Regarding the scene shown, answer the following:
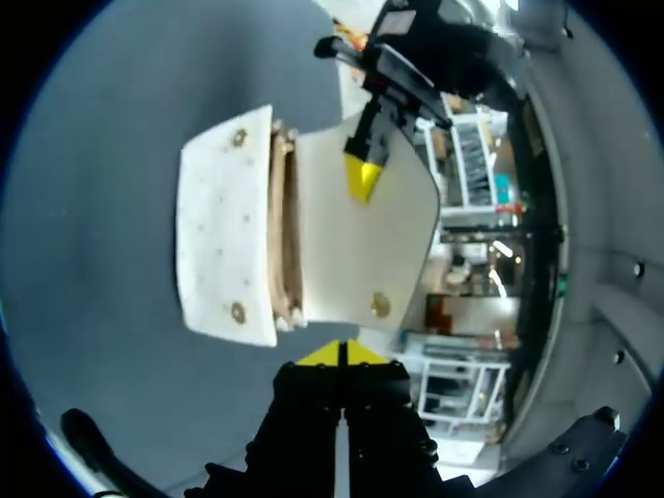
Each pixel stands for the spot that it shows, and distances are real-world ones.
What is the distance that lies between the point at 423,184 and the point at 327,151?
97mm

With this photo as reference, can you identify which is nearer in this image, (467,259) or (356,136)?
(356,136)

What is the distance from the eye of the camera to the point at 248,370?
276 millimetres

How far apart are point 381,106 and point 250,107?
0.263 meters

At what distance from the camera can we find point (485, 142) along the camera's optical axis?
1966mm

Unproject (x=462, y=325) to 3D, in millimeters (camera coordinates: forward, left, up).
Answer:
(3525, -2217, -1249)

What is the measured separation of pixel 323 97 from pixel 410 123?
0.413 meters

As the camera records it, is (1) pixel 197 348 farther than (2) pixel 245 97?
No

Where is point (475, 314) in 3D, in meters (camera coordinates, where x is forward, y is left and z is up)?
(3.381, -2.412, -1.033)

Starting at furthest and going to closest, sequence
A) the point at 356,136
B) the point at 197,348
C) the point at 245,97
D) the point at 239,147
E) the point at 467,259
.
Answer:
the point at 467,259
the point at 245,97
the point at 197,348
the point at 239,147
the point at 356,136

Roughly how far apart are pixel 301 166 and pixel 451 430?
4.847 m

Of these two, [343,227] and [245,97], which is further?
[245,97]

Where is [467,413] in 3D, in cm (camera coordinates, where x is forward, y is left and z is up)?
(273.7, -223.4, -278.4)

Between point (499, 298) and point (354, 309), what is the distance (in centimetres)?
411.3

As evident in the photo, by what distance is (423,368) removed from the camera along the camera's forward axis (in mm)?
3071

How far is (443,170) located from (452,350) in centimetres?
256.0

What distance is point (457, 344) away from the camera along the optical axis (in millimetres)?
2851

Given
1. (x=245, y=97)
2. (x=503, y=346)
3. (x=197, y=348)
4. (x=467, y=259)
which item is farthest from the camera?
(x=467, y=259)

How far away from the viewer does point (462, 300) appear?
3.516 metres

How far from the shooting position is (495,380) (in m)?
2.432

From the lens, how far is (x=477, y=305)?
3.357 meters

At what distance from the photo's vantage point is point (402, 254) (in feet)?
0.517

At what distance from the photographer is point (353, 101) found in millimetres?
2113
